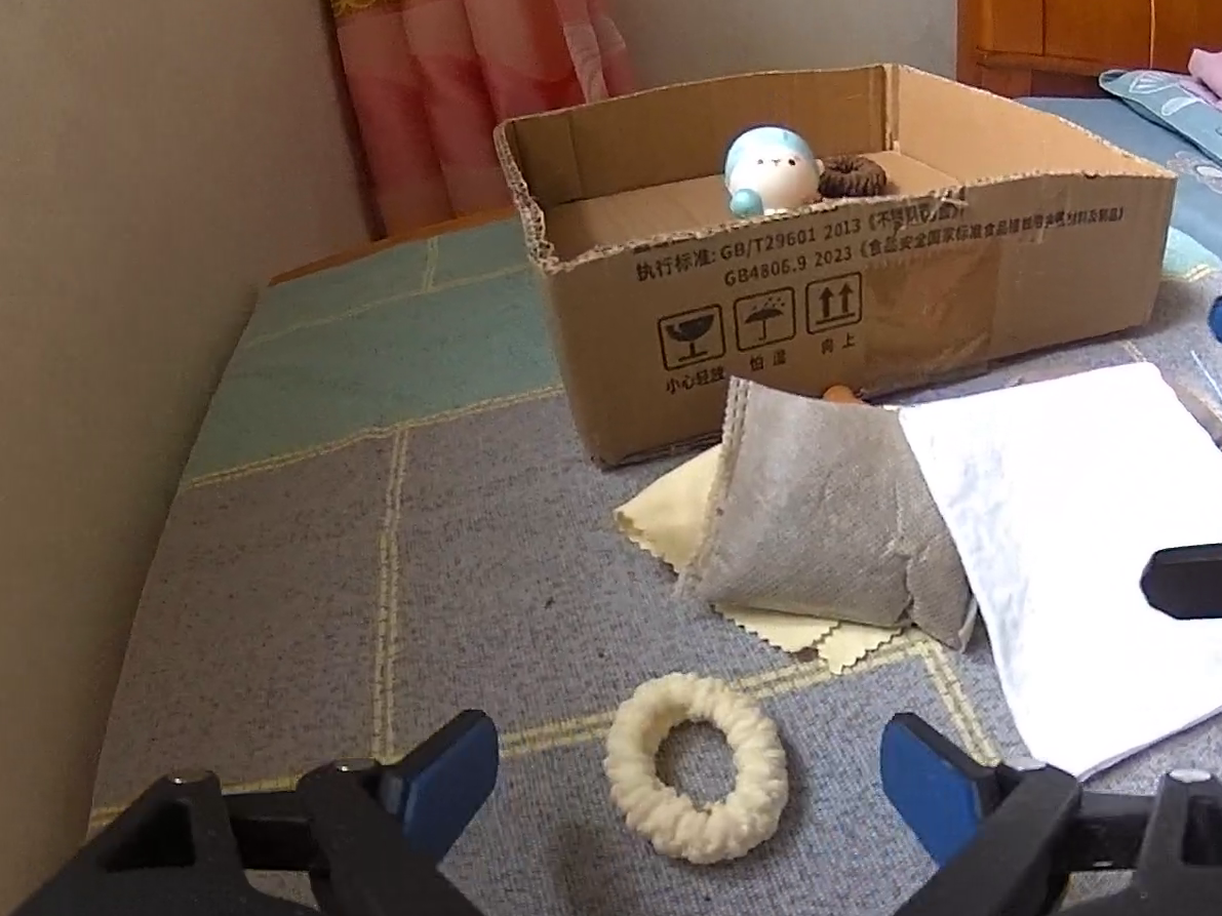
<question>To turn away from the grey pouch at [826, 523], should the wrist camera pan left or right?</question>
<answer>left</answer>
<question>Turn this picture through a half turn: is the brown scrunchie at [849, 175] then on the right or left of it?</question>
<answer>left</answer>
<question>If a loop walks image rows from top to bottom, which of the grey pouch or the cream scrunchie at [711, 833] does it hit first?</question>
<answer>the grey pouch</answer>
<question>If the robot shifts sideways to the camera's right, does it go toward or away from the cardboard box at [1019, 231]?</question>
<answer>toward</answer>
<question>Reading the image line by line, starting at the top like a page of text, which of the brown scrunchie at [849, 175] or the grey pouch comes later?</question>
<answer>the grey pouch</answer>
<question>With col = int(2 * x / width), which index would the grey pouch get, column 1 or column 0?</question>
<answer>column 1</answer>
